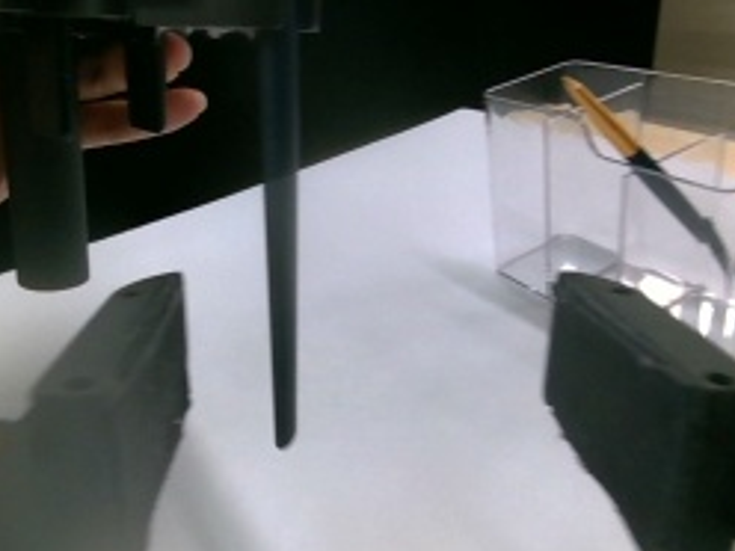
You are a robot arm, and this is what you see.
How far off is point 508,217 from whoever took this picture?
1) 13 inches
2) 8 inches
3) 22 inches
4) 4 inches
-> 1
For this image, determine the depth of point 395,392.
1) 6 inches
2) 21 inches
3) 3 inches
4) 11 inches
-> 4
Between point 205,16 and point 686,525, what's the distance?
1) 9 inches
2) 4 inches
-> 2
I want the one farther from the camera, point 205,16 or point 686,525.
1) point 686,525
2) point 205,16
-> 2
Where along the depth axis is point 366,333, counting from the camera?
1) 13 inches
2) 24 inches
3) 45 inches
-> 1
